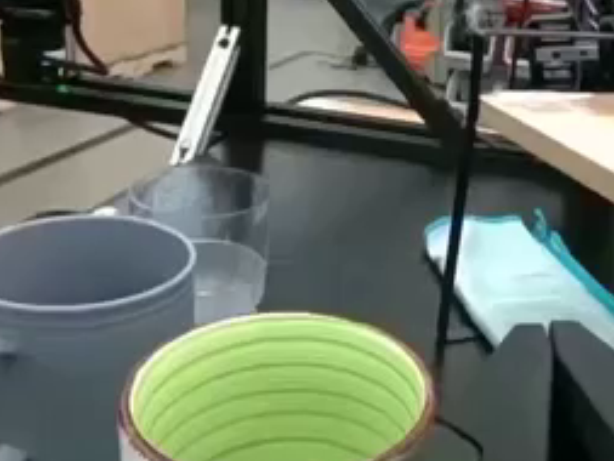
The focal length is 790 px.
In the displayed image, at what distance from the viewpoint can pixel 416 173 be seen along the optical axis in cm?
73.5

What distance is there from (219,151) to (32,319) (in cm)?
48.8

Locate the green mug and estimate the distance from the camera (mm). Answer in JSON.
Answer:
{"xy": [275, 416], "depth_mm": 276}

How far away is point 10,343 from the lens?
308 mm

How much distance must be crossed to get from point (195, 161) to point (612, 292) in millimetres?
391

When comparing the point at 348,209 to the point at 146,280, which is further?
the point at 348,209

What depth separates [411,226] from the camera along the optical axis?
24.23 inches

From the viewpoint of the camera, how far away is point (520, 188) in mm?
714

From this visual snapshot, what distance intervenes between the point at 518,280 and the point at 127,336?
10.65 inches

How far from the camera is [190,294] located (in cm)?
34.4

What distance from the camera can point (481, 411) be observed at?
7.4cm

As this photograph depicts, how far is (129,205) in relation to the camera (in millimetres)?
624

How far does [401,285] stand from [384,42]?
0.321 metres

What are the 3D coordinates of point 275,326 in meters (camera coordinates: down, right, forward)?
(0.032, -0.009, 0.271)

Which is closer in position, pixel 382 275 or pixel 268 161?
pixel 382 275

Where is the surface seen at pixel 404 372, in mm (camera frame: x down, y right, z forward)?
(45, 31, 248)

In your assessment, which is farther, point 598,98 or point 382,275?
point 382,275

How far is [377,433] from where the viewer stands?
0.848 feet
